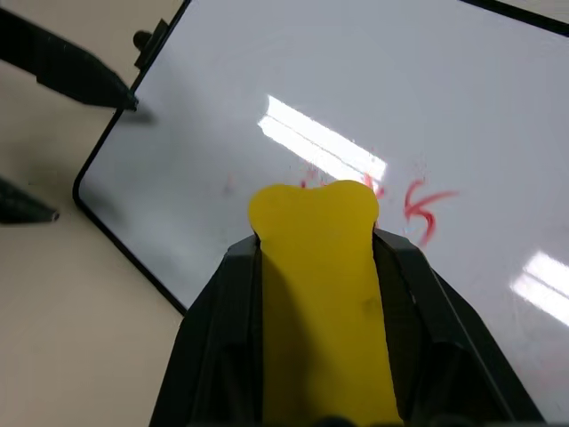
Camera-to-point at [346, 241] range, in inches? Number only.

3.6

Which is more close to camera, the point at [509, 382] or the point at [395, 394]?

point at [509, 382]

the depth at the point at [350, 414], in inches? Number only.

3.1

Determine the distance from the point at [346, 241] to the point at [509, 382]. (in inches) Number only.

1.8

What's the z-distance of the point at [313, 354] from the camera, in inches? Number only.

3.3

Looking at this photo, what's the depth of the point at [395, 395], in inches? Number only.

3.1

